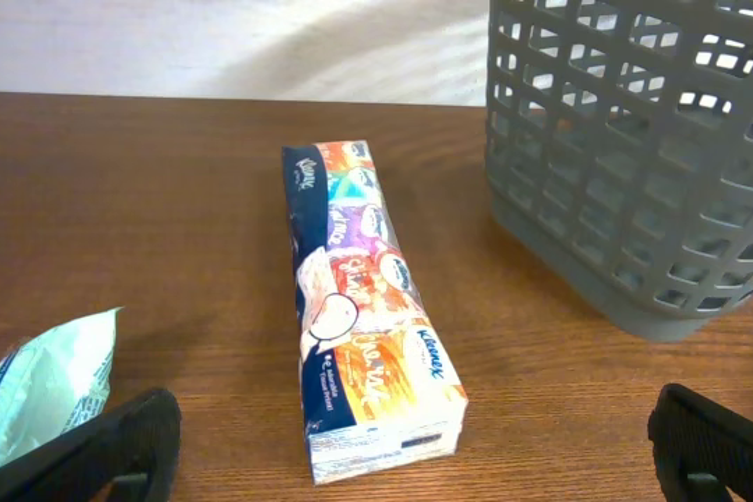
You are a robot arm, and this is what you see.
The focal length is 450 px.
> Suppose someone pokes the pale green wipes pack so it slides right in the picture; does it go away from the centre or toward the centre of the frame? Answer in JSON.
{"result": "toward the centre"}
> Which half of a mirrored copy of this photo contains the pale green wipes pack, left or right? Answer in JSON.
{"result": "right"}
